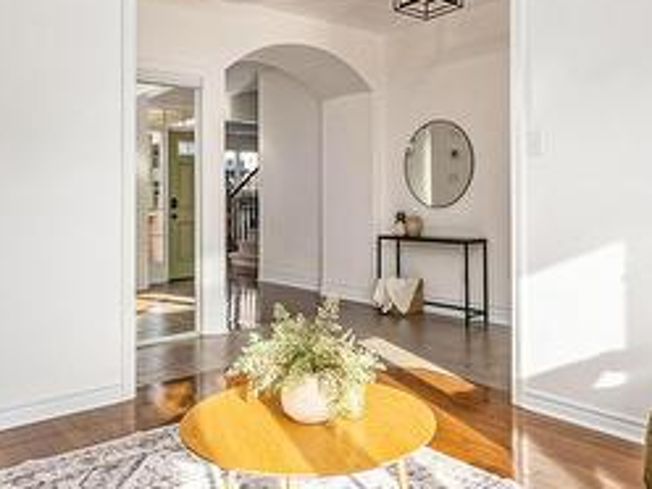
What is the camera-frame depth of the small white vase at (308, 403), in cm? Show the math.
Opposite edges: (279, 400), (330, 400)
True size across the line of sight ≈ 16.1 cm
Size in pixels = 330 - 279 = 51 px
Focal length ≈ 600 px
Depth = focal length × true size / size in pixels = 600 × 16.1 / 51 = 189.4 cm
